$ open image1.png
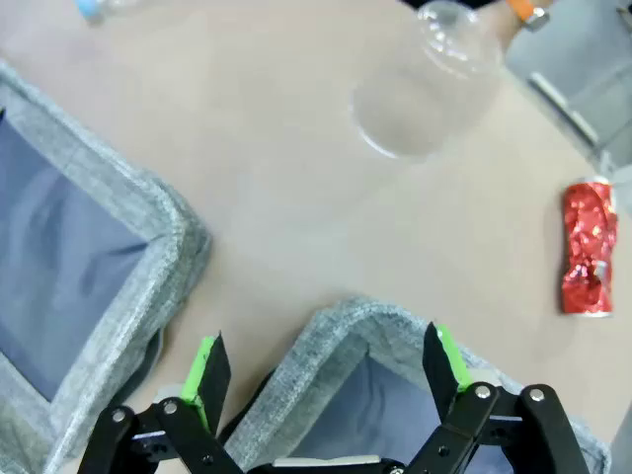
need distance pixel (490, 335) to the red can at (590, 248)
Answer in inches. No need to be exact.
5 in or so.
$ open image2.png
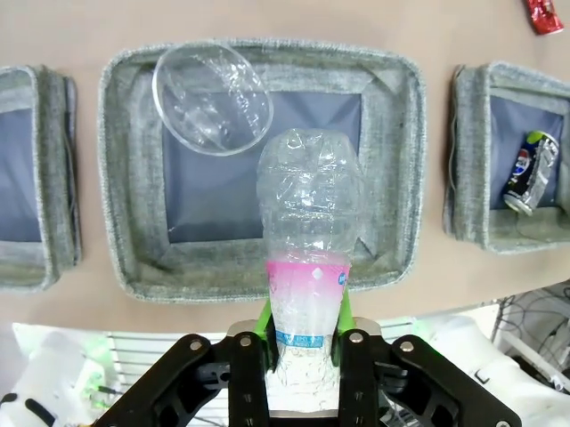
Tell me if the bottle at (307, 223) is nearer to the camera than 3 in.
Nope.
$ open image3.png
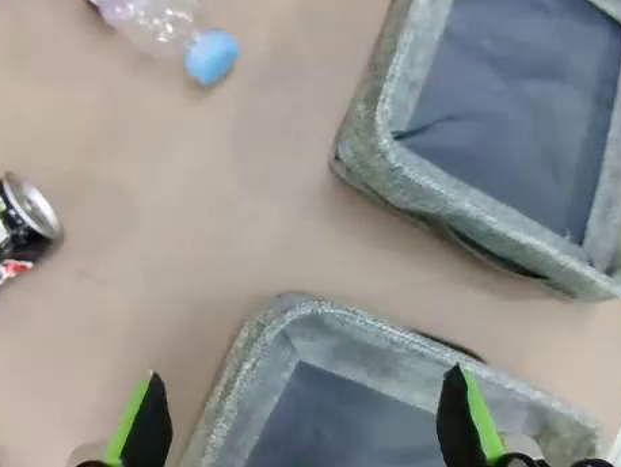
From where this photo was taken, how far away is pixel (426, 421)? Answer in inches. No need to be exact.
Its depth is about 12 in.
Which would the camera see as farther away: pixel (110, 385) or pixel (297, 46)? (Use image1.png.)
Pixel (297, 46) is the more distant one.
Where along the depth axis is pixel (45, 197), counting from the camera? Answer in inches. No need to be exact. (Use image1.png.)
That's 9 in.
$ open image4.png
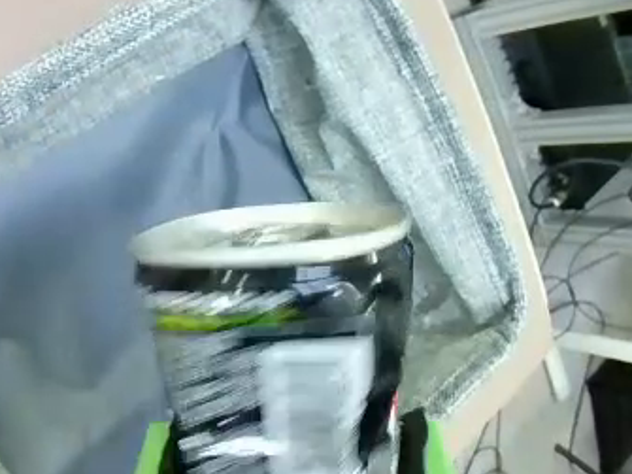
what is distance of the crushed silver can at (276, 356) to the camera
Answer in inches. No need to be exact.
Around 4 in.
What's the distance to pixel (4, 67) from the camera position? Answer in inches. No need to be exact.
11 in from the camera.
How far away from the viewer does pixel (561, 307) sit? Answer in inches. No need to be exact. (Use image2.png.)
Close to 45 in.
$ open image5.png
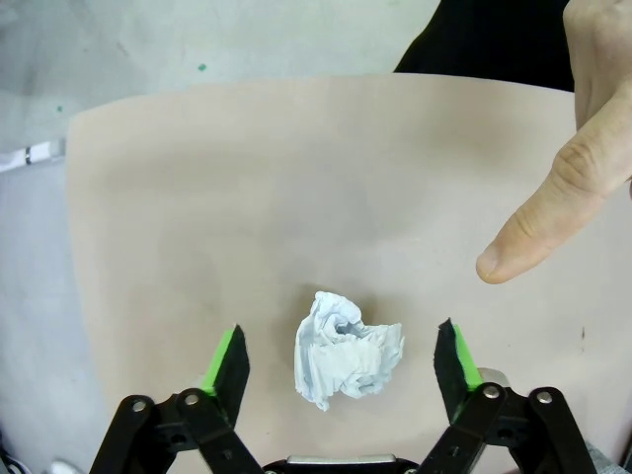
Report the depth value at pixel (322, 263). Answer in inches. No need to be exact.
Its depth is about 7 in.
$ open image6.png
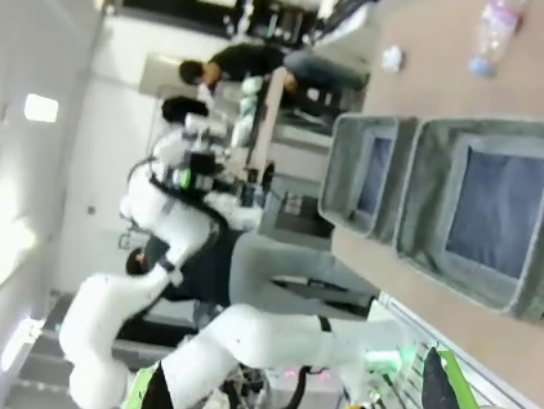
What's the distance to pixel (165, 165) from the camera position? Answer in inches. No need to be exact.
That's 35 in.
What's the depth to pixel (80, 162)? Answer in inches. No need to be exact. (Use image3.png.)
Roughly 12 in.
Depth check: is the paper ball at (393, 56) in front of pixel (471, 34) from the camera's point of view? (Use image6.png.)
Nope.
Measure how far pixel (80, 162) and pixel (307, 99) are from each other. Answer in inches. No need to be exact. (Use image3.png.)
They're about 6 in apart.
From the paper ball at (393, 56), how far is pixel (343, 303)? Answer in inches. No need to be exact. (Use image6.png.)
68 in or so.
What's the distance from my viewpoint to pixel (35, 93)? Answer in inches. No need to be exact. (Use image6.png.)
Depth: 165 in.
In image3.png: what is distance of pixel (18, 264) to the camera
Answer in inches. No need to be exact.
I'd say 10 in.
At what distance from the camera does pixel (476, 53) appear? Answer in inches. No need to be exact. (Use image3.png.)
The depth is 13 in.
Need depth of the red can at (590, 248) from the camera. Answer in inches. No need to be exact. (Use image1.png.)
Roughly 10 in from the viewpoint.
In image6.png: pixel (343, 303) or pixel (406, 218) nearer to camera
Going with pixel (406, 218).
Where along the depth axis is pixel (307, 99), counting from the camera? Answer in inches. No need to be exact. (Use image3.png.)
12 in.
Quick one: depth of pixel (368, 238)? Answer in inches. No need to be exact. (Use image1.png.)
Estimated at 10 in.
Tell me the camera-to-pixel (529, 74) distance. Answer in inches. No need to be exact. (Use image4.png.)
About 60 in from the camera.
